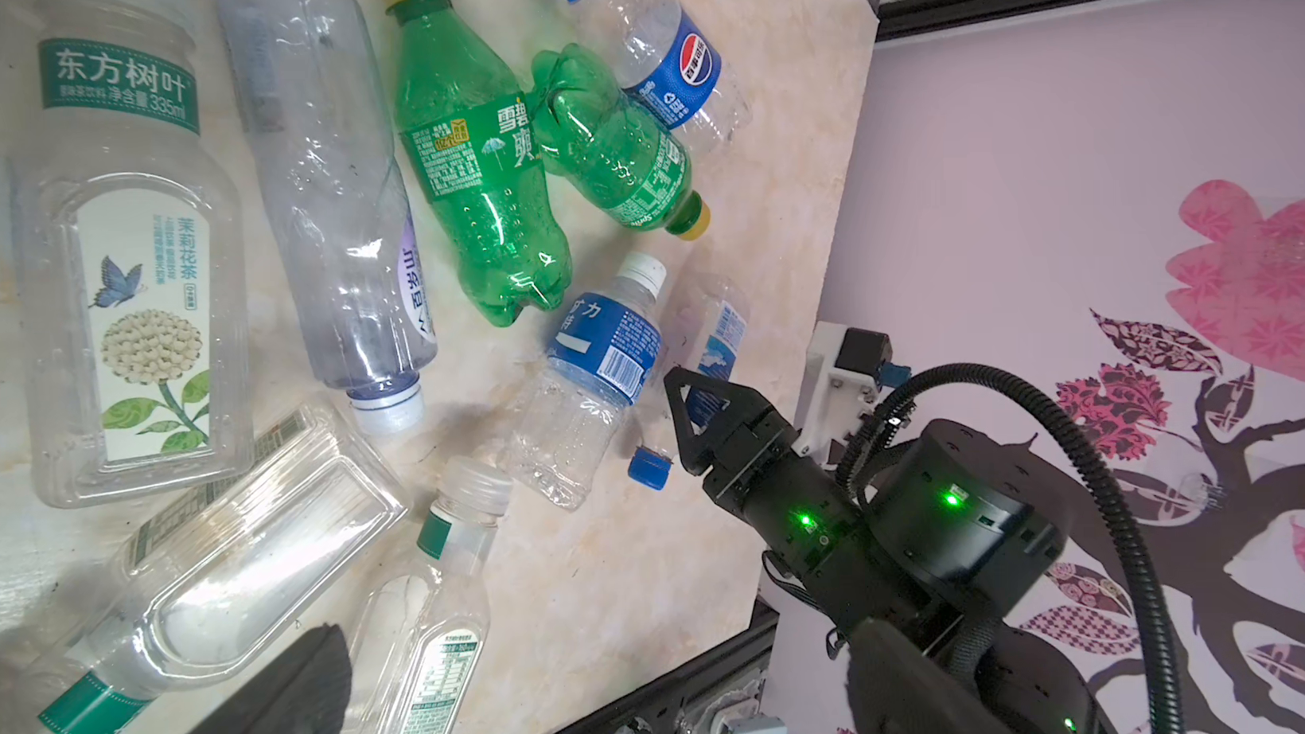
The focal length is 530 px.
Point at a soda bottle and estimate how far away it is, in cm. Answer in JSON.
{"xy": [603, 140], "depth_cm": 29.2}
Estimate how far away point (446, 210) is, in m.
0.254
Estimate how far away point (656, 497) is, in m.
0.480
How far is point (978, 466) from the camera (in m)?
0.252
